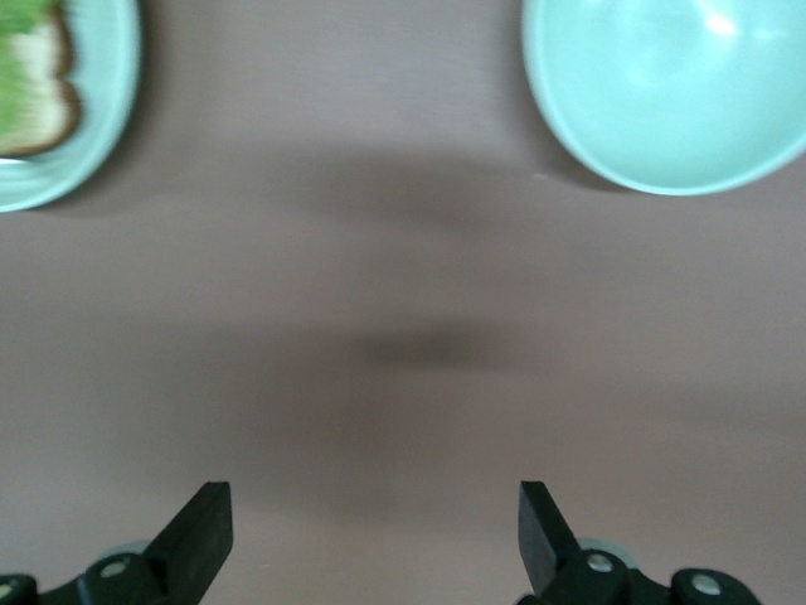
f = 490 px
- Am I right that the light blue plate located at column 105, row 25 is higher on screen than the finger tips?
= yes
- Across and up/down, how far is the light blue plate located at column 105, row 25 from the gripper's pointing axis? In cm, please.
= left: 14.0, up: 19.5
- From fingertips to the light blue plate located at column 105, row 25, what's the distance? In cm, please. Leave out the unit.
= 25.8
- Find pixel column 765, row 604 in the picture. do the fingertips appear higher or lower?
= higher
